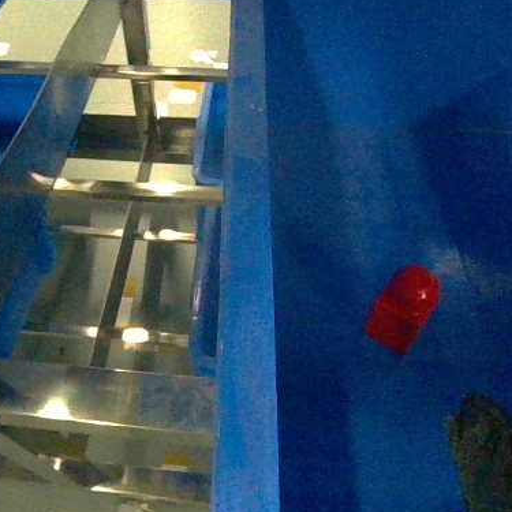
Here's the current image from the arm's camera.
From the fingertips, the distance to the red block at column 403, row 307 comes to 26 cm.
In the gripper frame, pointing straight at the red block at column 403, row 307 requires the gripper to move down.
